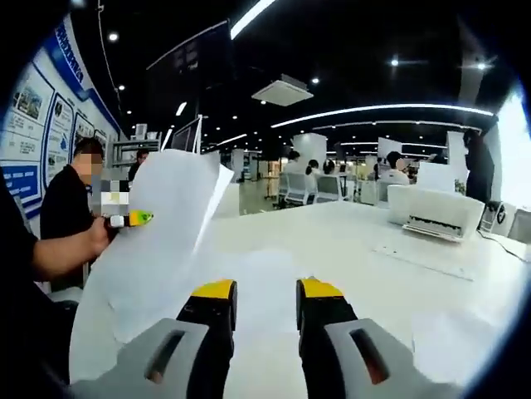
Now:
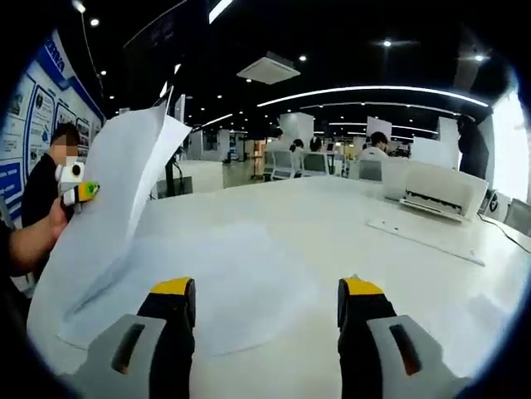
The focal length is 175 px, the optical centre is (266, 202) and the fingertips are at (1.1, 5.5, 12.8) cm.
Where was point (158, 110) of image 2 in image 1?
[210, 157]
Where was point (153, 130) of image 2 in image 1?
[209, 177]
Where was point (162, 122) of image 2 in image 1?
[217, 171]
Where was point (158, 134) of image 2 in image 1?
[214, 182]
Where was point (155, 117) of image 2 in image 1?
[209, 164]
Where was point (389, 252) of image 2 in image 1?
[386, 271]
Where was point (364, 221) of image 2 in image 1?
[368, 246]
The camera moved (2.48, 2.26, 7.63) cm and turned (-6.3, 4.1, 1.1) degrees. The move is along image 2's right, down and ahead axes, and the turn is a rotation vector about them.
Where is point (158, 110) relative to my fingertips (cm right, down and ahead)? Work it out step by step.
Match in image 1: (210, 157)
Lens distortion: too large to triangulate
Depth ≈ 15.0 cm
Right of the camera ≈ -12.3 cm
Down from the camera ≈ -10.4 cm
Offset = (right, down, depth) - fingertips = (-12.3, -10.4, 15.0) - (1.1, 5.5, 12.8) = (-13.4, -15.9, 2.2) cm
Between the fingers? no
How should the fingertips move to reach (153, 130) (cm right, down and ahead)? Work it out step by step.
Match in image 1: (209, 177)
Lens distortion: too large to triangulate
Depth ≈ 14.7 cm
Right of the camera ≈ -12.0 cm
Down from the camera ≈ -7.7 cm
Offset = (right, down, depth) - fingertips = (-12.0, -7.7, 14.7) - (1.1, 5.5, 12.8) = (-13.1, -13.2, 1.9) cm
Between the fingers? no
